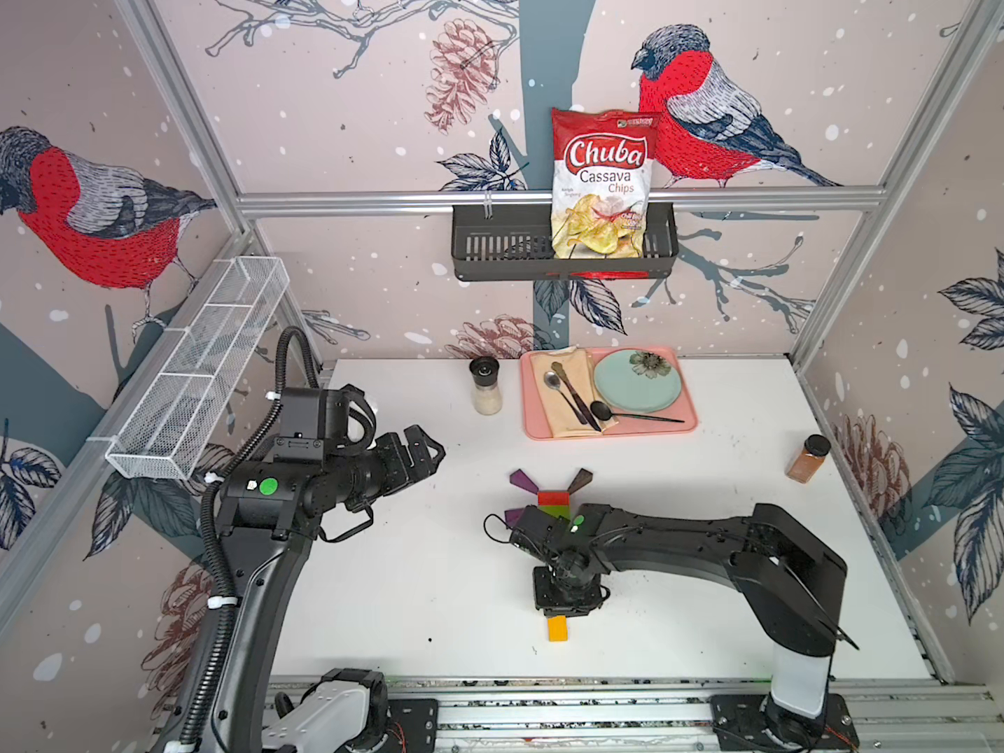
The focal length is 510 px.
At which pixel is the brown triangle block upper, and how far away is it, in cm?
(584, 476), 99.3 cm
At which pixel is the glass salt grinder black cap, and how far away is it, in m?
(488, 401), 1.091 m
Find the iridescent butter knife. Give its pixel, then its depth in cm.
(592, 421), 110.3 cm
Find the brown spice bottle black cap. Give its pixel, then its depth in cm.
(803, 468), 97.6 cm
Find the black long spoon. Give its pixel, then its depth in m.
(600, 409), 1.108 m
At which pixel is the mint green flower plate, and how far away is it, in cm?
(622, 380), 116.6 cm
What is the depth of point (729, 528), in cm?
52.3
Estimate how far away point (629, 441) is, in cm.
108.5
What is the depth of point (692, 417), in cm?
111.7
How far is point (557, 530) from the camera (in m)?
0.696
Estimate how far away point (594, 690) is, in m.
0.800
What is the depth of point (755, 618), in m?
0.499
